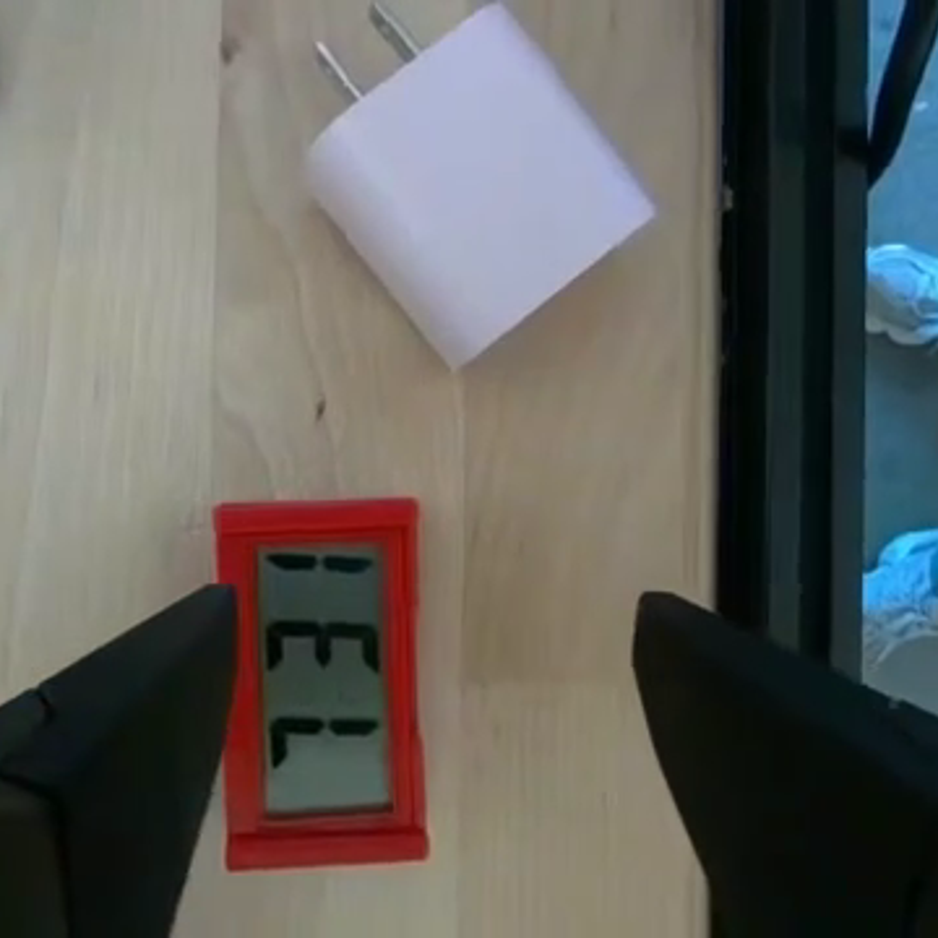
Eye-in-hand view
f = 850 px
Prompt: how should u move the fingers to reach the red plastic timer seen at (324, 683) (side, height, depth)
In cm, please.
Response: 1.5 cm to the left, 2.8 cm down and 2.8 cm forward

